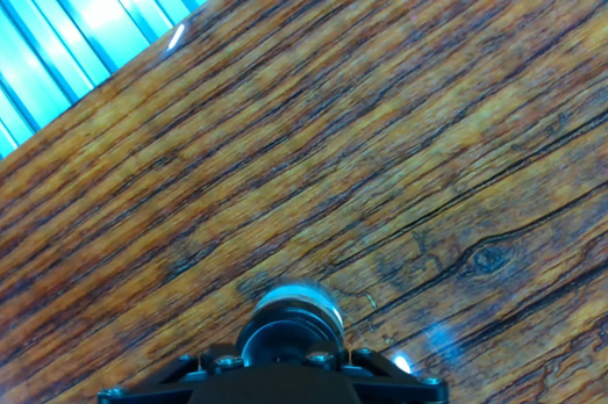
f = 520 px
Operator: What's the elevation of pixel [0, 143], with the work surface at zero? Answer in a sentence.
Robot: Its height is 0.000m.
